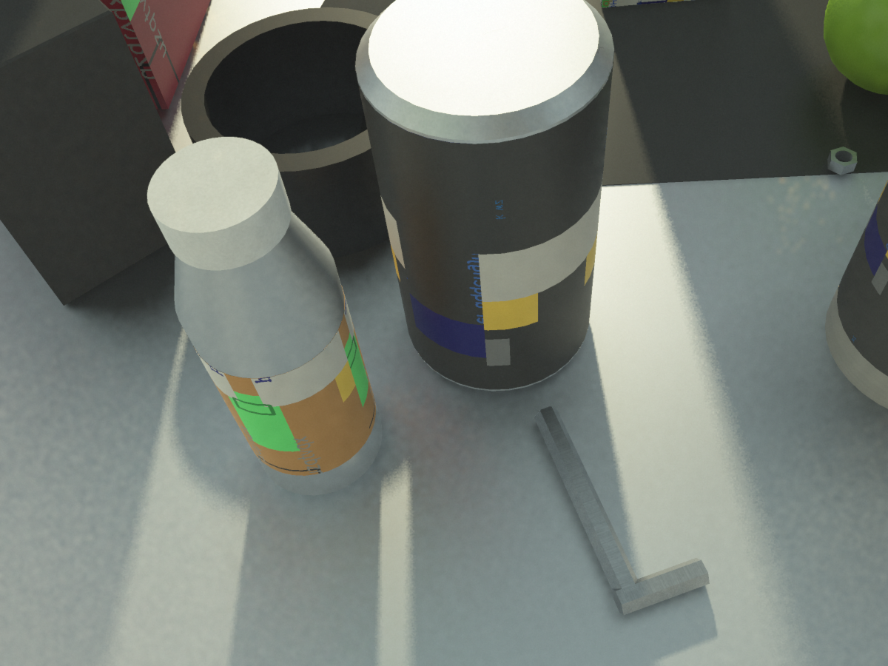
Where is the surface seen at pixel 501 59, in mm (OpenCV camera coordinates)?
(14, -67, 214)

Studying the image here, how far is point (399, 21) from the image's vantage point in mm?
226

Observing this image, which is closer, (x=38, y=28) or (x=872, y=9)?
(x=38, y=28)

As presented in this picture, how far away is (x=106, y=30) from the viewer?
0.923ft

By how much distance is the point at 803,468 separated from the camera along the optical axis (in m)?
0.277

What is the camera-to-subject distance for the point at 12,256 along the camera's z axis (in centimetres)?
35.8

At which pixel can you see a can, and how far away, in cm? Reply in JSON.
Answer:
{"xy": [490, 177], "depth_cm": 21.4}

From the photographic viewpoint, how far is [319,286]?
219 mm

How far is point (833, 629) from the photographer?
248mm

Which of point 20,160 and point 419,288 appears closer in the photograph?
point 419,288

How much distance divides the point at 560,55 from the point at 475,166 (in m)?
0.035

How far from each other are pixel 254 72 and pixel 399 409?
159mm

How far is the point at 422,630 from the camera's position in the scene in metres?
0.258

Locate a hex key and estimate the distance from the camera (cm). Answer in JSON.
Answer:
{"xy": [604, 533], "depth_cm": 26.2}

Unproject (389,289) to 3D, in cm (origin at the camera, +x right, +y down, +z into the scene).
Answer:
(-2.1, -1.6, 33.2)

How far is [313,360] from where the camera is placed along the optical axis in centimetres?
22.8

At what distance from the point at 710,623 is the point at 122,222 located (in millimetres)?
249

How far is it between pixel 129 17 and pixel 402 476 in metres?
0.226

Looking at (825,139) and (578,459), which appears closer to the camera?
(578,459)
